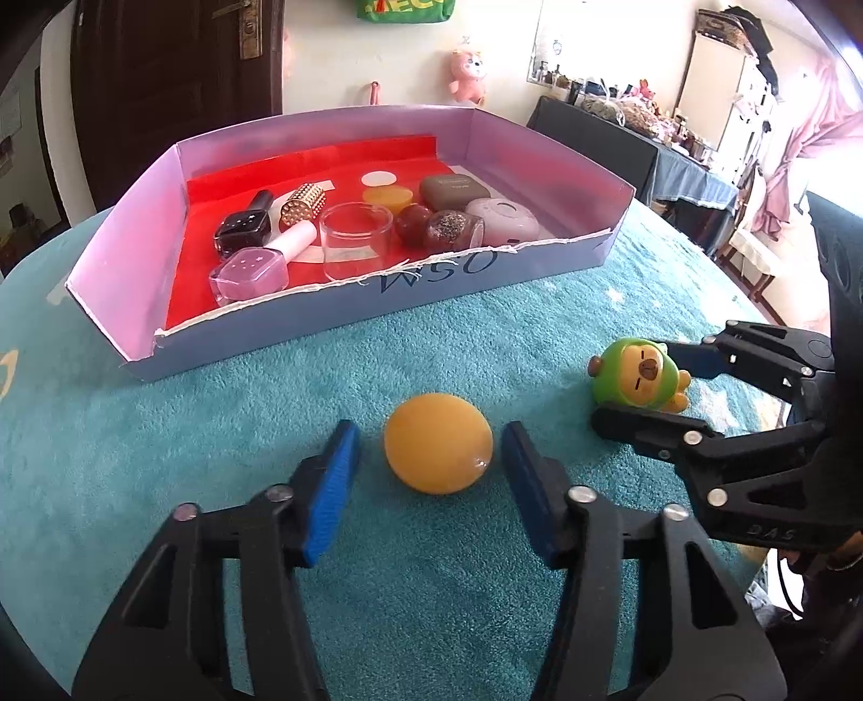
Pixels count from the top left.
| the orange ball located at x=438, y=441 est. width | 1.4 in |
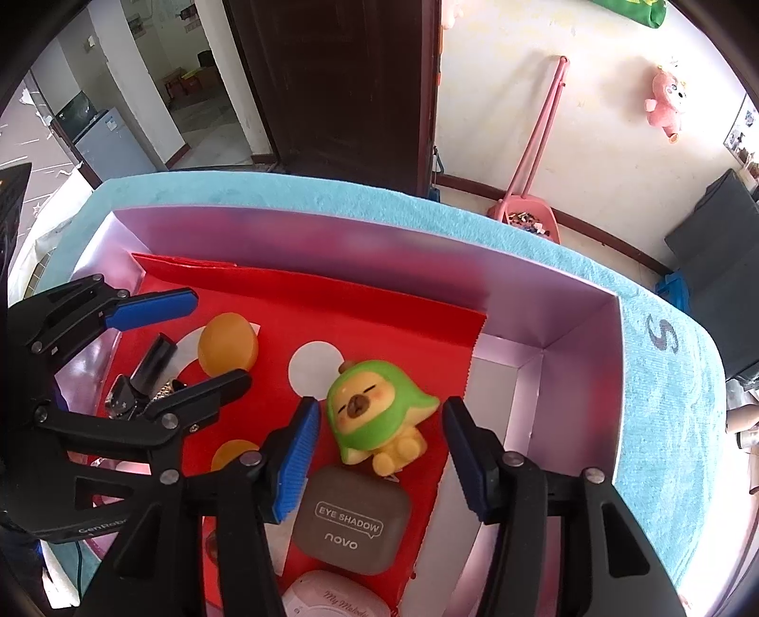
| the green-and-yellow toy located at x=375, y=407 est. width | 1.5 in |
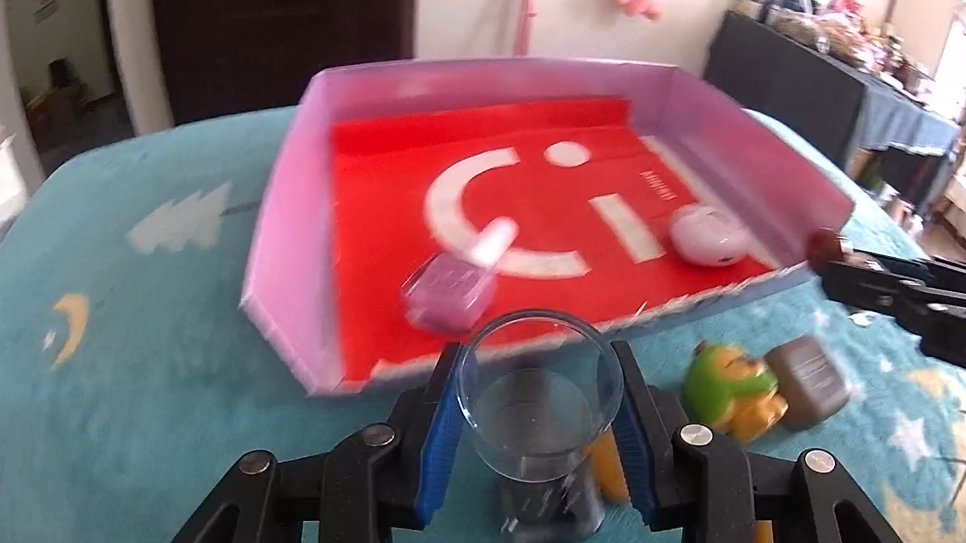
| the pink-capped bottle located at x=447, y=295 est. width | 1.3 in |
